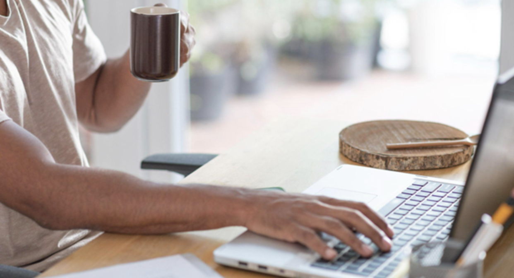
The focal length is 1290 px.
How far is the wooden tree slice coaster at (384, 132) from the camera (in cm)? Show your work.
Edge pixels: (339, 146), (473, 146)
Physical size ≈ 22.1 cm
Size in the image = 473 - 339 = 134 px
Depth = focal length * physical size / size in the image = 1290 * 22.1 / 134 = 212.8 cm
